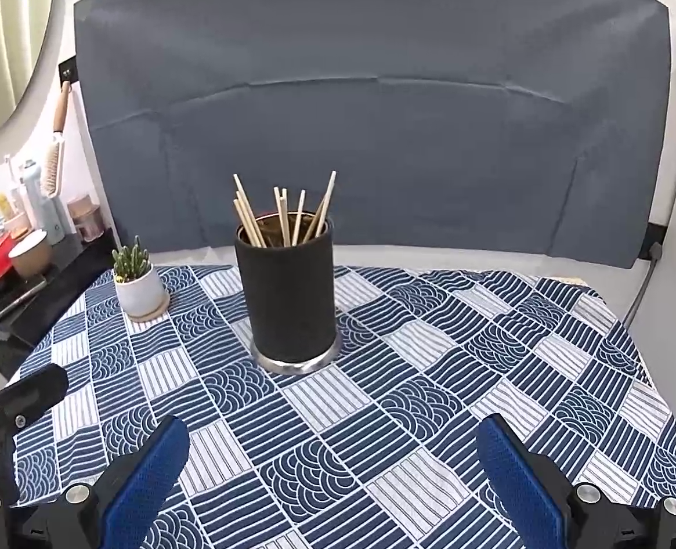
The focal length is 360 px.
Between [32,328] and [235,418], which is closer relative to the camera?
[235,418]

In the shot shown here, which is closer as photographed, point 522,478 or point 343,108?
point 522,478

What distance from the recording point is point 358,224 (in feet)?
2.17

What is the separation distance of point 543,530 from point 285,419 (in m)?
0.33

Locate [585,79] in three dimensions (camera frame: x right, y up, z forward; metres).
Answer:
(0.438, 0.365, 0.452)

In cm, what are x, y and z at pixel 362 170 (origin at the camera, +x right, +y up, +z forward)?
(4.3, 18.1, 60.5)

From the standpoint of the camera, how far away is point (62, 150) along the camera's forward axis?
1.714ft

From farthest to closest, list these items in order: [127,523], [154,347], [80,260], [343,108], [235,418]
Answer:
[80,260] > [343,108] > [154,347] > [235,418] > [127,523]

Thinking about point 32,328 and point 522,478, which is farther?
point 32,328

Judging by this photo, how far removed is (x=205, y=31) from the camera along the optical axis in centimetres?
48.5

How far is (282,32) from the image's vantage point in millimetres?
487

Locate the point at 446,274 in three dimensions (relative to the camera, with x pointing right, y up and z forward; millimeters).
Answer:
(185, 3, 591)

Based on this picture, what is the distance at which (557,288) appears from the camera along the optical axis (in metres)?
0.53

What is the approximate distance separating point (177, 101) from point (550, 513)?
0.71 metres

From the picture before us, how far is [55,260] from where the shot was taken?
23.69 inches

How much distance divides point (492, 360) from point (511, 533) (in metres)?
0.23

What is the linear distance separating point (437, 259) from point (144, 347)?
0.53 metres

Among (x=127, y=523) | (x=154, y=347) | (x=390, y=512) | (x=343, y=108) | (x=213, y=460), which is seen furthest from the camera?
(x=343, y=108)

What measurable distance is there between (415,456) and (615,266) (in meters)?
0.66

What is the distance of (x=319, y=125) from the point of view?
1.867ft

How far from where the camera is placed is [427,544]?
232 mm

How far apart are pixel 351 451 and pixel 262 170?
0.49 meters

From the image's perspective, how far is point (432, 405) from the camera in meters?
0.37
